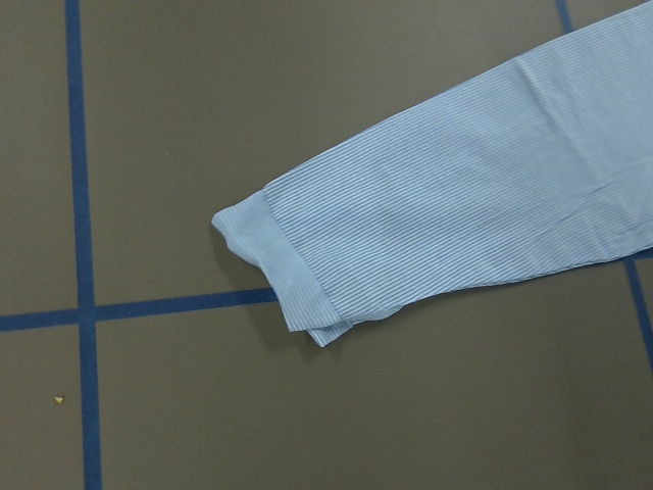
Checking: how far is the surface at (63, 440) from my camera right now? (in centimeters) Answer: 28.2 centimeters
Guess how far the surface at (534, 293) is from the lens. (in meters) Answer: 0.350 meters
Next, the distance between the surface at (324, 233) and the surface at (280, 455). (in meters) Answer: 0.146 meters
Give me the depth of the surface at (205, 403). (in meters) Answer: 0.299 meters
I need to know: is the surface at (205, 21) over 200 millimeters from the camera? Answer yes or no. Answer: yes
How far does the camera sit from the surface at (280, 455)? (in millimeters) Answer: 300 millimeters
